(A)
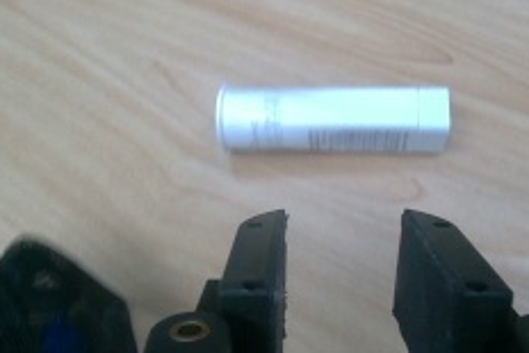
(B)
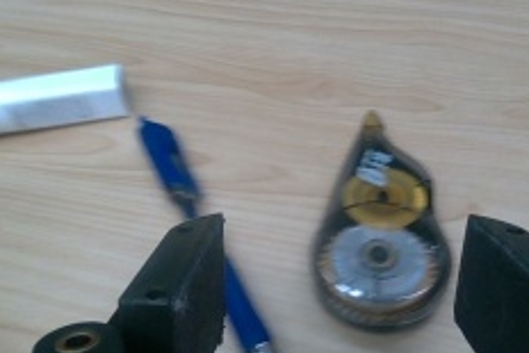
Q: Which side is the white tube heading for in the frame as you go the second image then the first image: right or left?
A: right
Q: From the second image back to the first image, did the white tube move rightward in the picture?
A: yes
